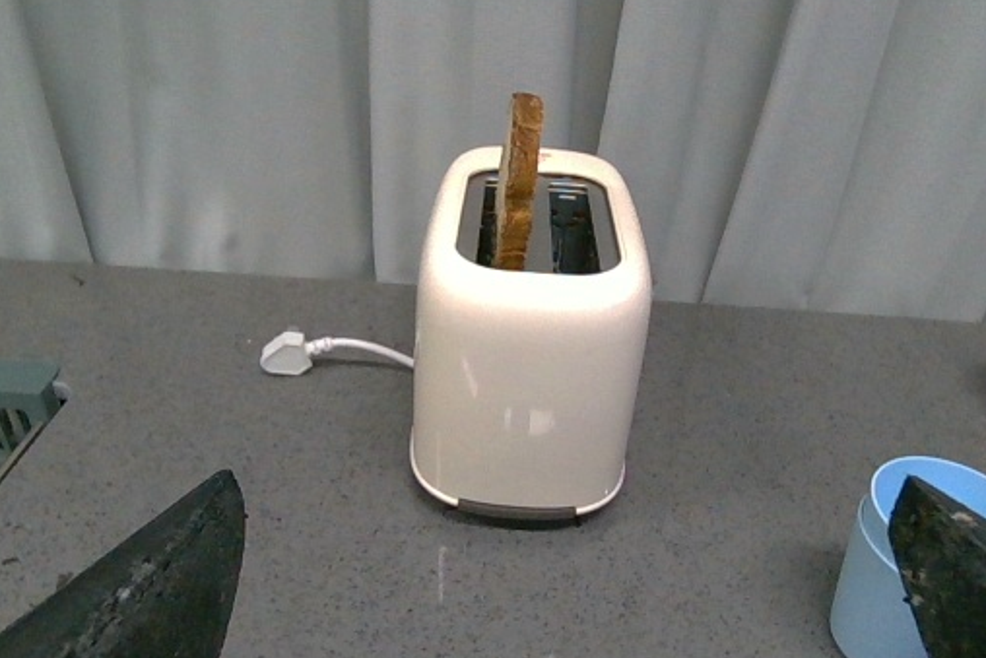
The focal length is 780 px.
Along the approach axis, how far is the cup at (x=876, y=637) ahead of the jaws? Report lengths in centimeters. Round it. Digits only. 19
Tell me if the cup at (x=876, y=637) is further right than the fingers. (Y/N) Y
quick one: wrist camera frame, up or down for the fingers to point at the cup at (x=876, y=637) down
